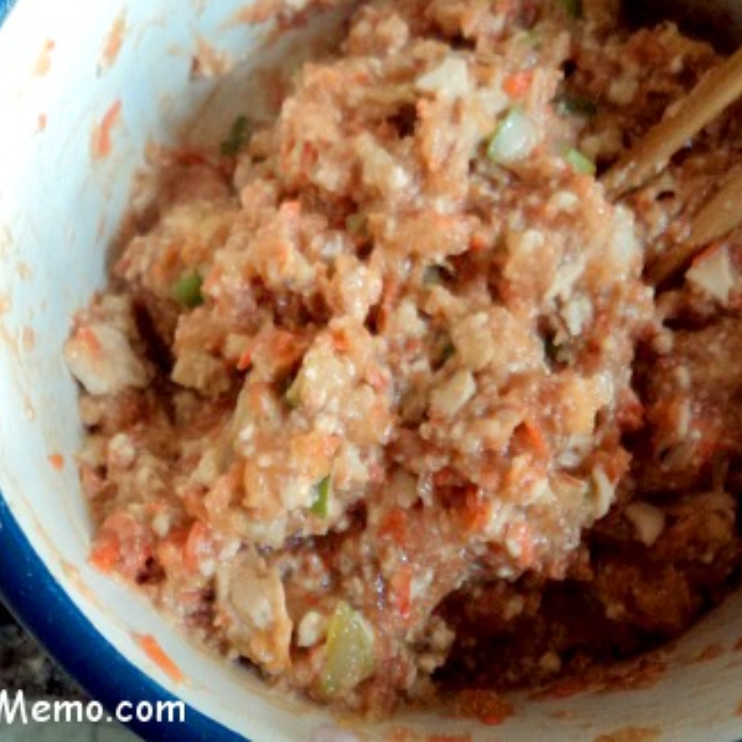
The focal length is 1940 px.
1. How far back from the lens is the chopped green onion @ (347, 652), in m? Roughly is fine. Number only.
0.33
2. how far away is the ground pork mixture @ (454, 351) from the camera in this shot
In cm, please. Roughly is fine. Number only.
34
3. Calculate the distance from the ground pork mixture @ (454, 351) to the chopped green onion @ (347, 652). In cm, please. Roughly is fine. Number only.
6
